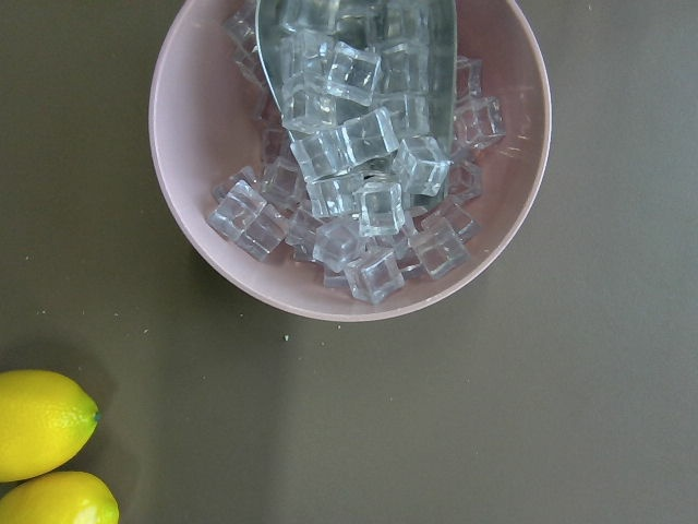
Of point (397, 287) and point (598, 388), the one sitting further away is point (598, 388).
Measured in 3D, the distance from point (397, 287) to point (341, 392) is 115 mm.
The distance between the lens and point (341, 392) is 357 mm.
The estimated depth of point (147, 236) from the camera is 355 mm.
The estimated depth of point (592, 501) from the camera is 356 mm.
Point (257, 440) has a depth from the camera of 359 mm.
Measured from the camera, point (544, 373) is 353 mm away.
